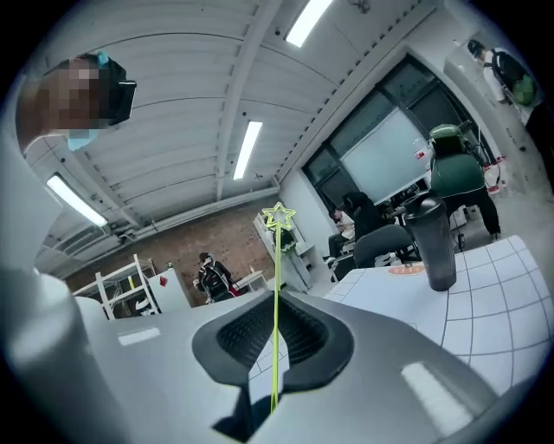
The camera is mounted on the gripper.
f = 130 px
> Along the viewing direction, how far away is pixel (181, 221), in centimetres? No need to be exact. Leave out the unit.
258
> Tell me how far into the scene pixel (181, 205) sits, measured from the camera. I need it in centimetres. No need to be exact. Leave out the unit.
274
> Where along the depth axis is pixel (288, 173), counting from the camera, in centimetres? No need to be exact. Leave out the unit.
358
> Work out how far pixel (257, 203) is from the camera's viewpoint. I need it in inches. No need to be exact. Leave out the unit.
152
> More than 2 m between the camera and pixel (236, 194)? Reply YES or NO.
YES
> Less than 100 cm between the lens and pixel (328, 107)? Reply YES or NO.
NO
